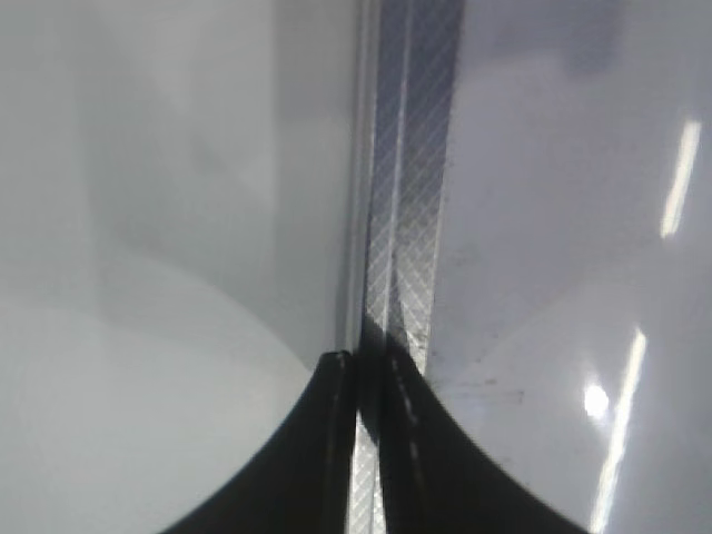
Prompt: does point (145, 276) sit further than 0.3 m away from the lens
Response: Nope

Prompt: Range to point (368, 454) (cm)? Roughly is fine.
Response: The camera is 13 cm from point (368, 454).

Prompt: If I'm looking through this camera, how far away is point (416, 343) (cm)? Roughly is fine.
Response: About 13 cm from the camera.

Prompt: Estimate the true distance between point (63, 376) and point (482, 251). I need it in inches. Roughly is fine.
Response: Roughly 4 in.

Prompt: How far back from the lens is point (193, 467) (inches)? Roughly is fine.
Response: That's 5 in.

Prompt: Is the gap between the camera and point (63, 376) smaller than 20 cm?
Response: Yep

